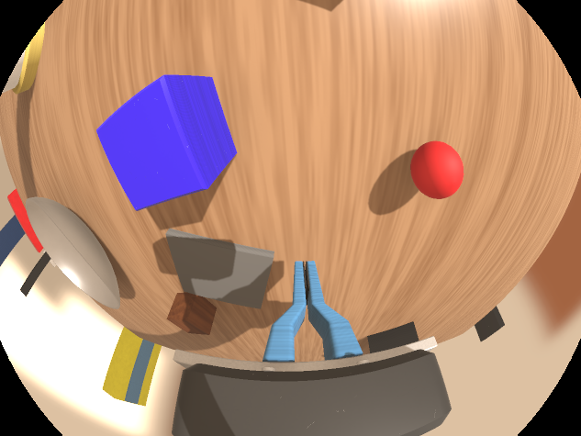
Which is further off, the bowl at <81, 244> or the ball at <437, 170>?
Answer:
The bowl sits farther back.
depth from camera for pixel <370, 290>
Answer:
Roughly 17.4 centimetres.
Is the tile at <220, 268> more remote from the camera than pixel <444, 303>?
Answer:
no
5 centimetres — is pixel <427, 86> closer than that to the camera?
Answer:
no
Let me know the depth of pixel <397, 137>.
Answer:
Roughly 8.9 centimetres from the viewpoint.
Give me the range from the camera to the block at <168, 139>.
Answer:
Looks like 5.2 centimetres.
